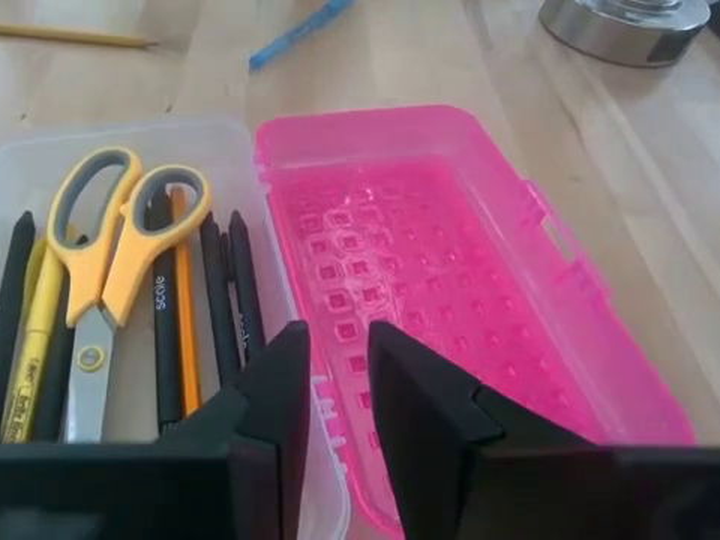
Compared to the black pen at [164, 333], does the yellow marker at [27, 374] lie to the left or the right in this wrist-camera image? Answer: Left
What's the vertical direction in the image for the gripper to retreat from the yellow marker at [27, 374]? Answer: Up
